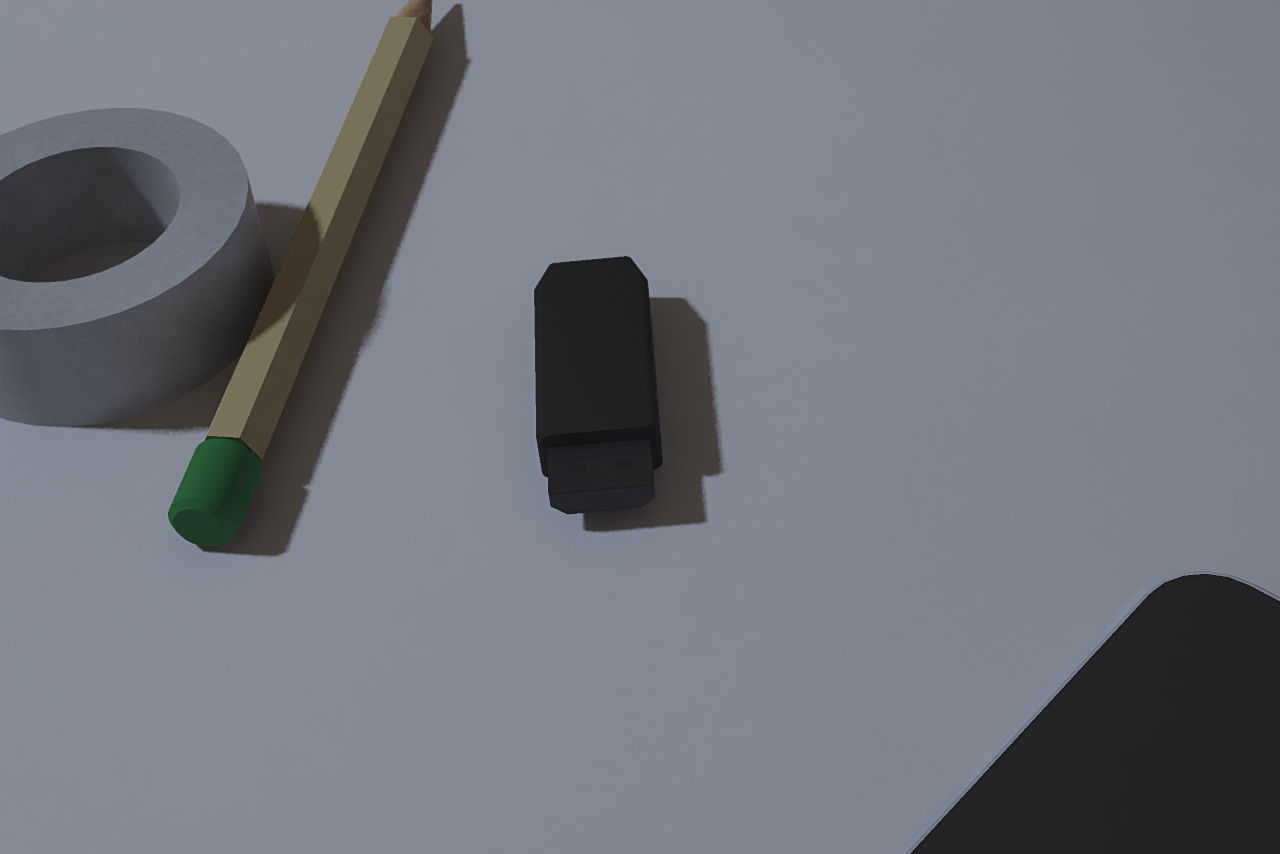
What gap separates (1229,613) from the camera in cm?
24.3

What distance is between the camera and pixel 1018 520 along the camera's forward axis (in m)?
0.267

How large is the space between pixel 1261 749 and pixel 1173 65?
14.6 cm

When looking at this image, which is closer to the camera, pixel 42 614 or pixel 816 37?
pixel 42 614

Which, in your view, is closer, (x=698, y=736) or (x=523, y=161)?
(x=698, y=736)

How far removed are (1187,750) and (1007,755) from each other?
2.0 cm

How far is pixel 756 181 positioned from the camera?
32.3 centimetres

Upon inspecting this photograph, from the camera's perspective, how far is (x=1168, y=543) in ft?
0.861

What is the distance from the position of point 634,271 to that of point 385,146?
0.057 meters

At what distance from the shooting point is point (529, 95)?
345mm

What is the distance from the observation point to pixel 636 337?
28.5 centimetres

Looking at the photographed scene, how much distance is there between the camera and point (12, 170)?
30.9 centimetres

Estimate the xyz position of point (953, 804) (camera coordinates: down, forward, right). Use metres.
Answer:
(0.042, 0.227, 0.035)

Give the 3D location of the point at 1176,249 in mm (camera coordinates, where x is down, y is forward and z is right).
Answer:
(-27, 303, 80)

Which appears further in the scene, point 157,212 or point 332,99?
point 332,99

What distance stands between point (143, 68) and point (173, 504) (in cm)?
11.9

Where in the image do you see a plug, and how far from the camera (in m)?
(596, 385), 0.279 m

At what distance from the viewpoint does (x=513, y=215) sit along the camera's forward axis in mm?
322
